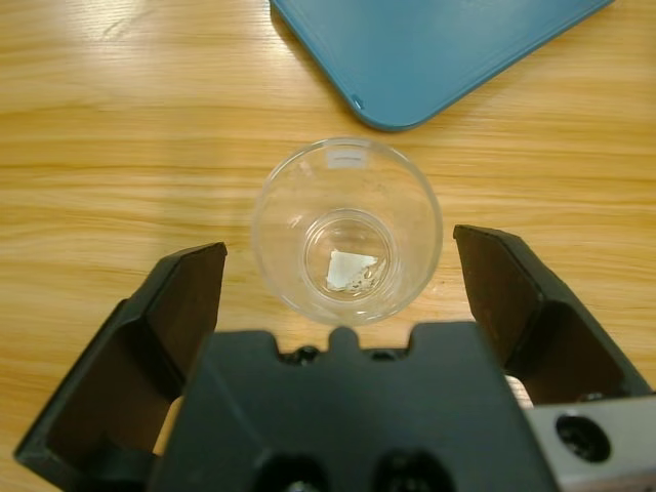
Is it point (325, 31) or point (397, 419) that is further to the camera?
point (325, 31)

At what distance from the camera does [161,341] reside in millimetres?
78

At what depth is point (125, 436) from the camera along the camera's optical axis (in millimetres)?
70

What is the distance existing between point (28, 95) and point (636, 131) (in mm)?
439

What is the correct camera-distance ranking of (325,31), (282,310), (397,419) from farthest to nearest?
(325,31) > (282,310) > (397,419)

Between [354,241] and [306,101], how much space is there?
10.4 centimetres

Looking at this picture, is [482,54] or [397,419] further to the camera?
[482,54]

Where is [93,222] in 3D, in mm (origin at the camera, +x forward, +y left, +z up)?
(206, 164, 29)

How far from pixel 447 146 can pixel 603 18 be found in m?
0.158

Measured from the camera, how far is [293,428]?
0.143 ft

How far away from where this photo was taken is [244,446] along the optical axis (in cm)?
4.2

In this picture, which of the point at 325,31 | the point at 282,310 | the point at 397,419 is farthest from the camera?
the point at 325,31

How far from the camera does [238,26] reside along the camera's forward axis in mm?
220

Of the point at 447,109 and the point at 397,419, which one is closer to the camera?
the point at 397,419

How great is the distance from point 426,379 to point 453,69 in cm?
23.0

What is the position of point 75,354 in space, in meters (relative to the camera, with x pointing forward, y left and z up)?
(0.196, 0.169, -0.058)

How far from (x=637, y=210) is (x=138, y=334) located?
27.5cm

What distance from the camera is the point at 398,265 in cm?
19.2

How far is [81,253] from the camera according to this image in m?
0.204

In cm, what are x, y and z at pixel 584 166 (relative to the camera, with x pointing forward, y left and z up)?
(19.7, -16.4, 6.5)

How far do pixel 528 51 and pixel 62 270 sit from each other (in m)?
0.348

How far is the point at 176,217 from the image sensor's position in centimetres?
20.4

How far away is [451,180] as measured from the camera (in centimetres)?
20.0
